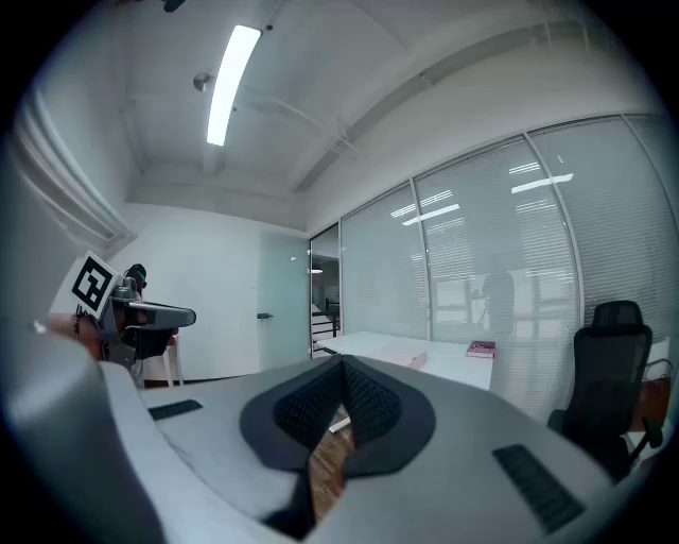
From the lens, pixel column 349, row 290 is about 1.93 meters away.
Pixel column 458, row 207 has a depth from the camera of 1.04 meters.
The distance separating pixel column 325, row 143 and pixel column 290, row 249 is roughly 1.73 meters.
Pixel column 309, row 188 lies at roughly 3.11 meters from the camera.
